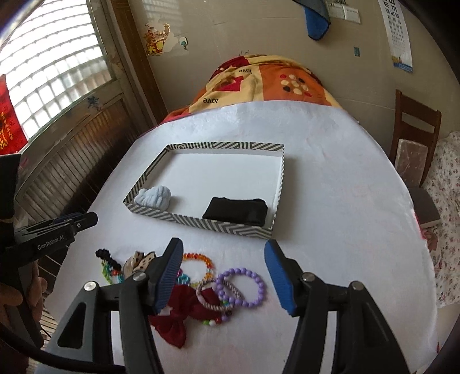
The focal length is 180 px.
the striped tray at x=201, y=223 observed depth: 29.7 cm
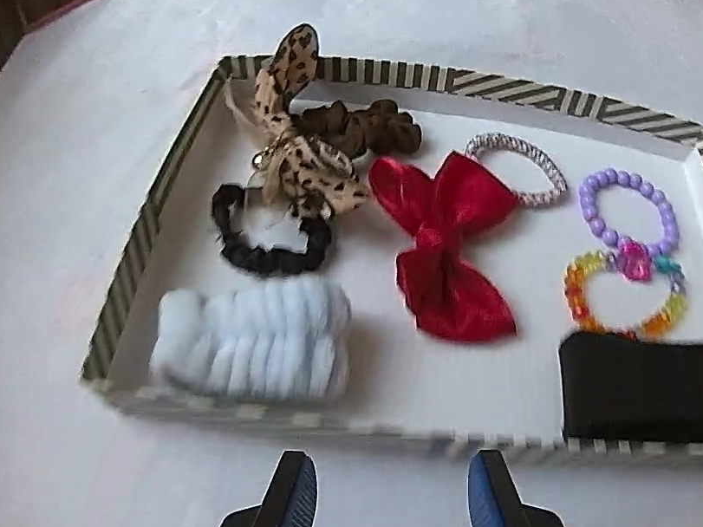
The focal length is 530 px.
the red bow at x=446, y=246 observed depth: 25.6 cm
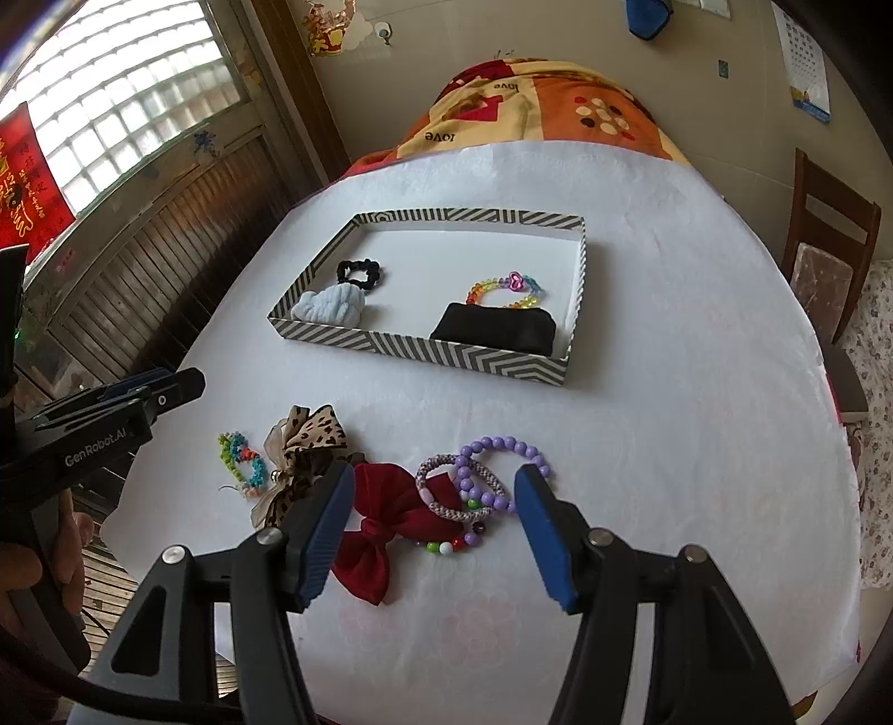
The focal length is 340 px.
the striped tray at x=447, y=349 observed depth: 28.6 cm
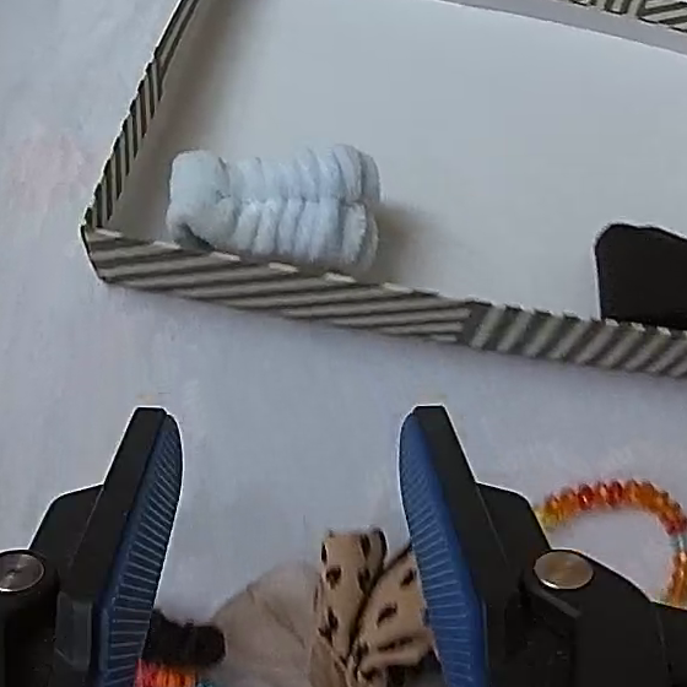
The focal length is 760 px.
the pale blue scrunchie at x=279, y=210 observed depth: 28.4 cm
